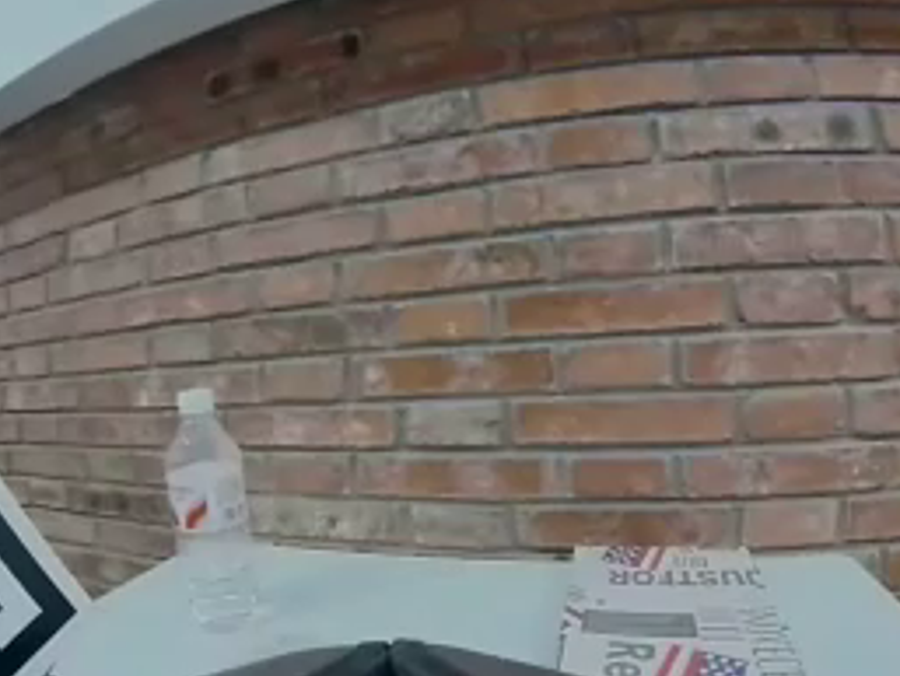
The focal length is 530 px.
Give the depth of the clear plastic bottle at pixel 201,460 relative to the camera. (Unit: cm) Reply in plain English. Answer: Along the camera's viewing axis, the clear plastic bottle at pixel 201,460 is 45.0cm out.
